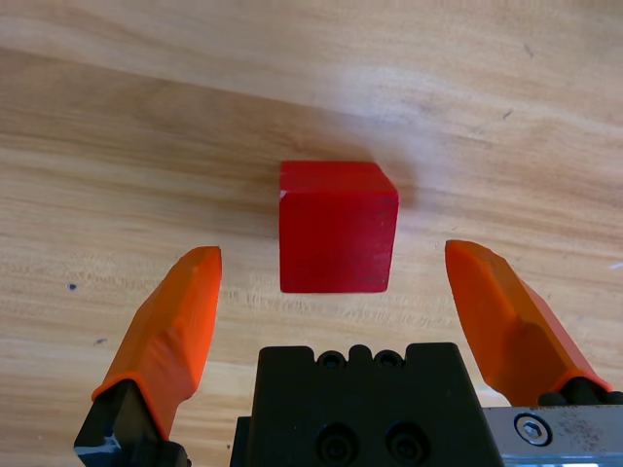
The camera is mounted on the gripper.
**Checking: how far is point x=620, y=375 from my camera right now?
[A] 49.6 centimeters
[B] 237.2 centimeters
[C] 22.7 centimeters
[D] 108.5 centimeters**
C

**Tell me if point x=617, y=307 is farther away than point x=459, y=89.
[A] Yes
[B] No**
A

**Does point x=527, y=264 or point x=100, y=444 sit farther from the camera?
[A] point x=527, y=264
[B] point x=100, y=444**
A

